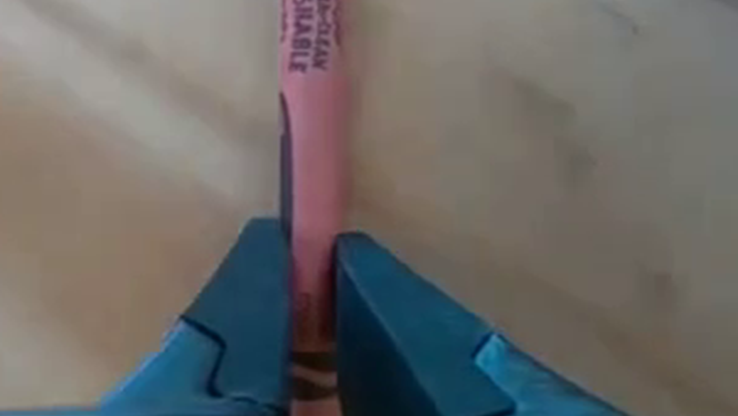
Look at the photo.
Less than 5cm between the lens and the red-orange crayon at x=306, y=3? no
